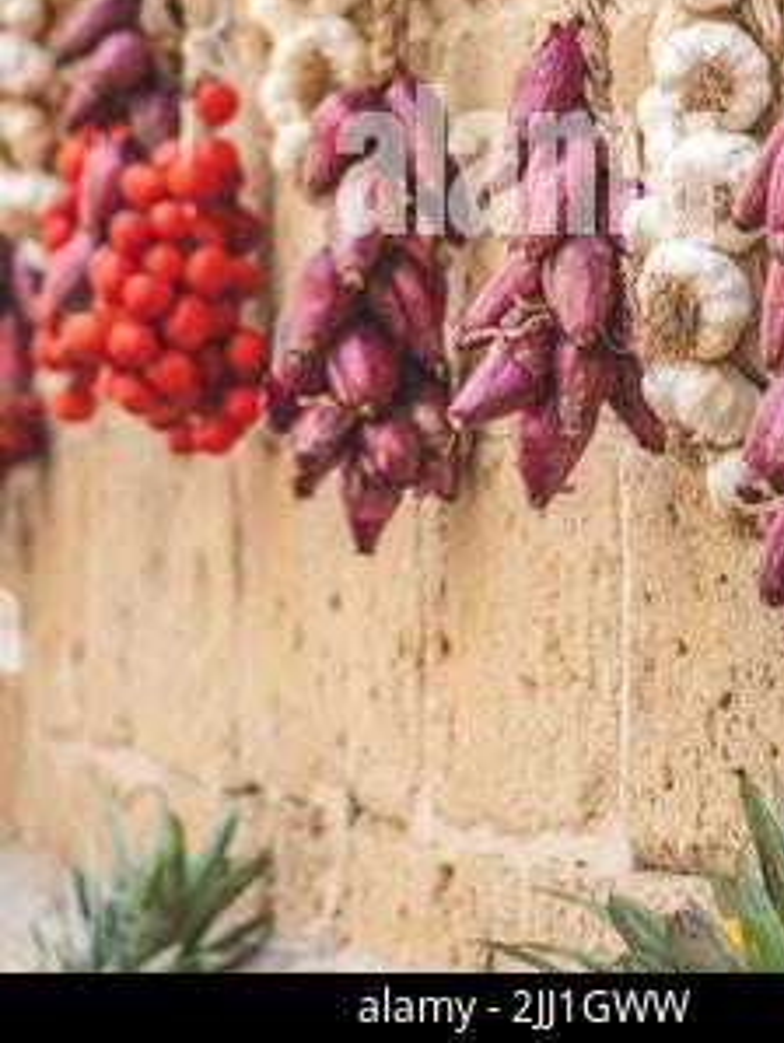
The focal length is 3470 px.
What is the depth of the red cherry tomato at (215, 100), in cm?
317.0
